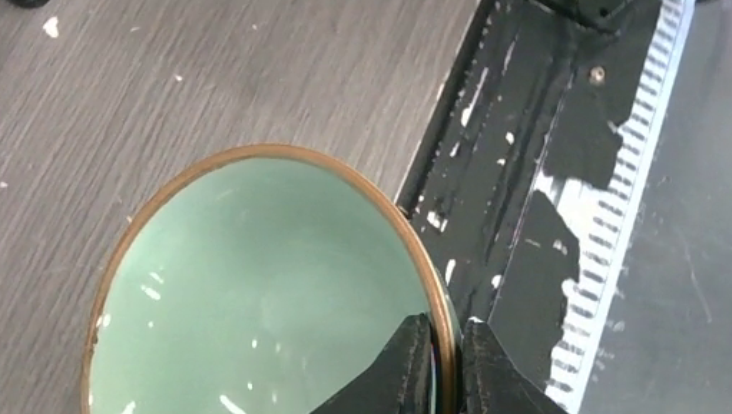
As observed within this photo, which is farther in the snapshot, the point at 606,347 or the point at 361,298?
the point at 606,347

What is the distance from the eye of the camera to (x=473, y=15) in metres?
0.38

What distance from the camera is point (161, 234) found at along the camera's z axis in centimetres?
18.7

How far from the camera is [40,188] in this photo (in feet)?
1.03

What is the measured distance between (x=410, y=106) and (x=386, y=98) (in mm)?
14

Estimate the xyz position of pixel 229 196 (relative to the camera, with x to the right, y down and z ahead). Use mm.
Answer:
(-37, -2, 181)

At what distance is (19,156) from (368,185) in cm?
23.3

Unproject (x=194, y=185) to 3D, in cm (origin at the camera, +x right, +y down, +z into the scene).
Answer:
(-4.6, -0.6, 18.0)

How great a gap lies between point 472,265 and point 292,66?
0.14m

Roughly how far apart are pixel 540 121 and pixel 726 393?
0.20m

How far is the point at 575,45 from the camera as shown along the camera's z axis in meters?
0.38

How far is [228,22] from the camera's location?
35.1 cm

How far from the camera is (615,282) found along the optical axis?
0.34 meters

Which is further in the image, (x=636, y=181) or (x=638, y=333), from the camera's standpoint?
(x=636, y=181)

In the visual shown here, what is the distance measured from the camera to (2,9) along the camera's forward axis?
33.4 centimetres

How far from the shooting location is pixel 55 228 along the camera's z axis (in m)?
0.31

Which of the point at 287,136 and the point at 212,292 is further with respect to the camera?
the point at 287,136

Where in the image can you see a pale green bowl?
(248,294)
